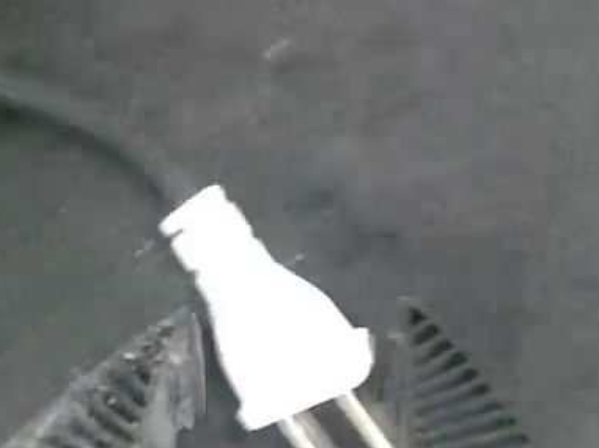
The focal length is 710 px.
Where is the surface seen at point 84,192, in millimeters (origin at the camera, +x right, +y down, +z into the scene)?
(-35, -5, 114)

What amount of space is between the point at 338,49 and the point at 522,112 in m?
0.040

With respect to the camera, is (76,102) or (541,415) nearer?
(76,102)

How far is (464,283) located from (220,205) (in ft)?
0.171

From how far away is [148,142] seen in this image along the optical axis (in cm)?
11.7

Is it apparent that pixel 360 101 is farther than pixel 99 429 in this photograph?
Yes

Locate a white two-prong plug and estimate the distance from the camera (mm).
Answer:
(271, 330), 120 mm

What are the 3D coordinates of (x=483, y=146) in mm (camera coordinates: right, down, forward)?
(35, -15, 140)

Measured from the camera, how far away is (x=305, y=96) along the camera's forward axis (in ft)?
0.414

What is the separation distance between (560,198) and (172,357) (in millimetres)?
85

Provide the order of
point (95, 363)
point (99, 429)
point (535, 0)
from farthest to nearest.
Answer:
1. point (535, 0)
2. point (95, 363)
3. point (99, 429)

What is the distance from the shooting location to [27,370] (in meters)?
0.114

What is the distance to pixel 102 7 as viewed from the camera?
11.3 centimetres

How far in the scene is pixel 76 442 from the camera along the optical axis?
9.3 centimetres

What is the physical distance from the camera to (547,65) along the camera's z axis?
0.143m

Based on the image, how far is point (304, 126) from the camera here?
0.127 metres

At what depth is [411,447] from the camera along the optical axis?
9.5cm

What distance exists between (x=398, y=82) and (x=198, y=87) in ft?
0.122
